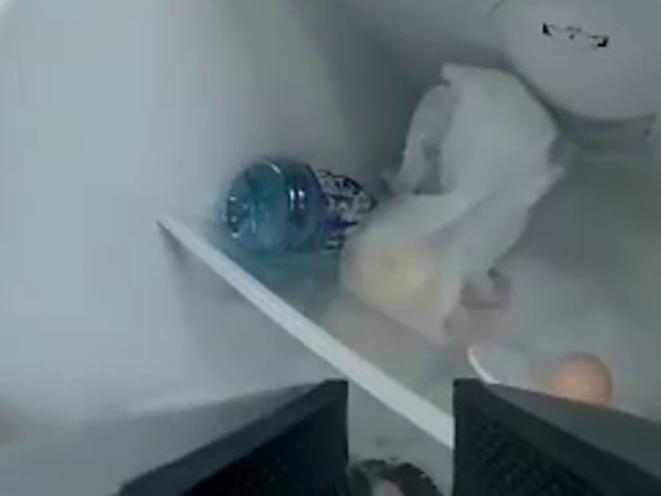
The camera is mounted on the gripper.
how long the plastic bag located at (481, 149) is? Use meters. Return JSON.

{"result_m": 0.188}

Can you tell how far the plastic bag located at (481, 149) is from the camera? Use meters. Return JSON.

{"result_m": 0.265}

